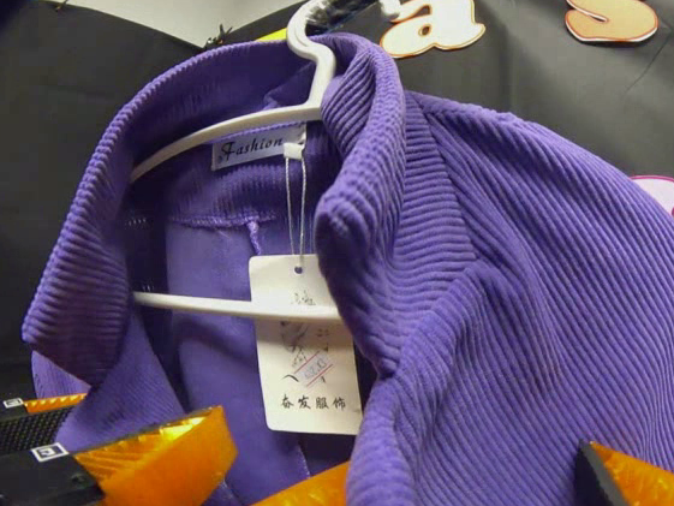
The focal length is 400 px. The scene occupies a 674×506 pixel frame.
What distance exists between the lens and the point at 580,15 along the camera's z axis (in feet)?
1.665

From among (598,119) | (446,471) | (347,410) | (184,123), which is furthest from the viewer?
(598,119)

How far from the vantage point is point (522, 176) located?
12.1cm

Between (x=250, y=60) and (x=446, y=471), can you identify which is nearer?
(x=446, y=471)

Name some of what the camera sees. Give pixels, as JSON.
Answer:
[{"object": "hanger", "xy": [231, 126]}]

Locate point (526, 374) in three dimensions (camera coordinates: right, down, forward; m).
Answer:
(0.059, 0.045, 0.108)

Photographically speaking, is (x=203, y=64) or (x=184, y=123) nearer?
(x=203, y=64)

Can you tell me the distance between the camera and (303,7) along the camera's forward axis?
0.166 metres

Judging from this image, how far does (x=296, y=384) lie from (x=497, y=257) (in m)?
0.106

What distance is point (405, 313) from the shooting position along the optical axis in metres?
0.107

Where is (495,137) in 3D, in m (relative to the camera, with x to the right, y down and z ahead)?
(0.053, -0.048, 0.124)

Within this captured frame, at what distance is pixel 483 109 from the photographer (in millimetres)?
130

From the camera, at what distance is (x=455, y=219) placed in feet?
0.393

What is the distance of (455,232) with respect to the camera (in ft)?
0.390

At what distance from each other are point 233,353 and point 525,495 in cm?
14.2

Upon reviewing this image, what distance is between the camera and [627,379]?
9.9 centimetres

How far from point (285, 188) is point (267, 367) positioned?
0.088 meters

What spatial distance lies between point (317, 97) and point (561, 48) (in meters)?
0.642
